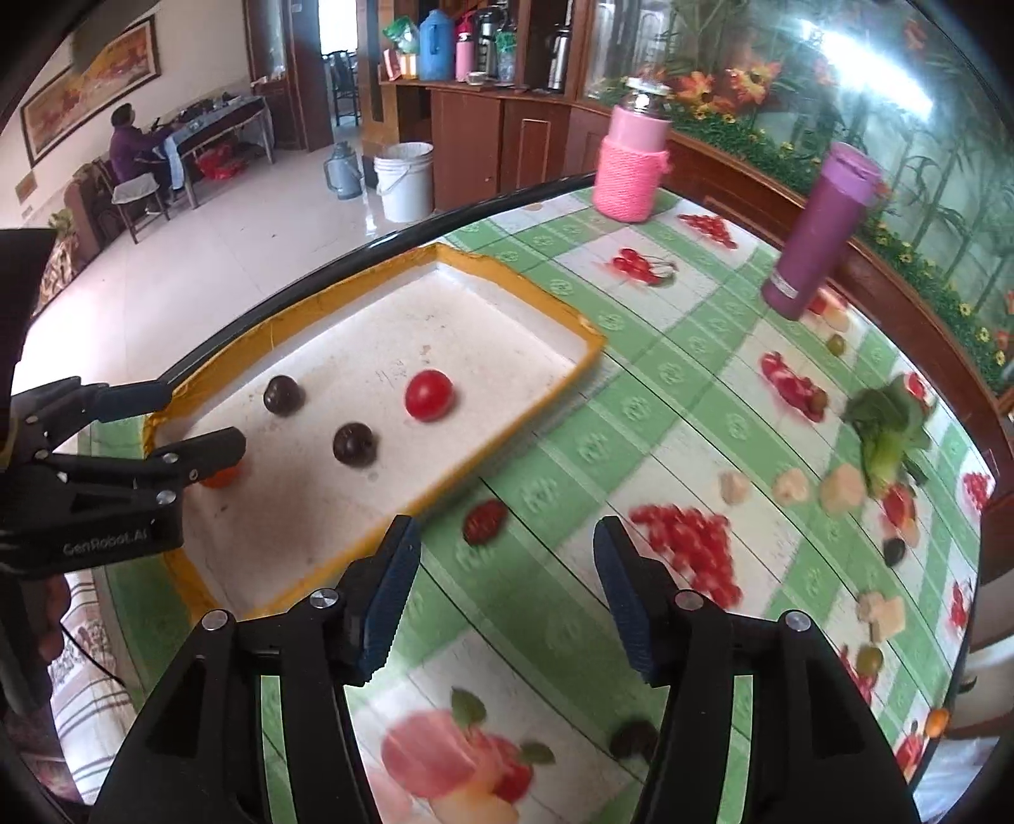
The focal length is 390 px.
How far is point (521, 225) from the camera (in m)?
0.396
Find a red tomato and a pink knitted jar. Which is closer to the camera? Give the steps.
Red tomato: at (431, 390), depth: about 23.4 cm
Pink knitted jar: at (628, 175), depth: about 36.5 cm
Compare the depths: 23.4 < 36.5
Answer: red tomato
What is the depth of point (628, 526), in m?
0.220
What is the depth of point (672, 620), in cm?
7.1
